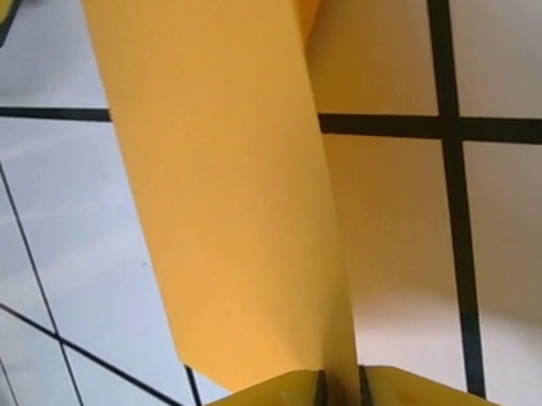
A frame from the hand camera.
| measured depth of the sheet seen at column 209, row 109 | 12.6 centimeters |
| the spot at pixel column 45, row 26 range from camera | 17.7 centimeters |
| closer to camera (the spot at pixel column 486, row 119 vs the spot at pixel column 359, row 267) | the spot at pixel column 486, row 119 |
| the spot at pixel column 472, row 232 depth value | 9.8 centimeters |
